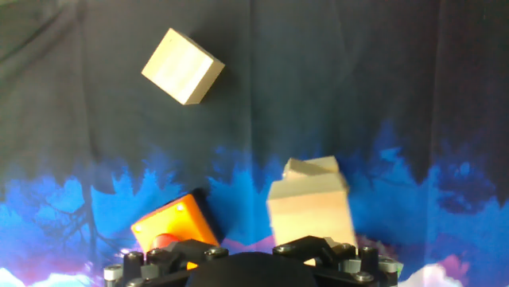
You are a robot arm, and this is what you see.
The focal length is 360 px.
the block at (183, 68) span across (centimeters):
7.6
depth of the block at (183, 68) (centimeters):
39.7
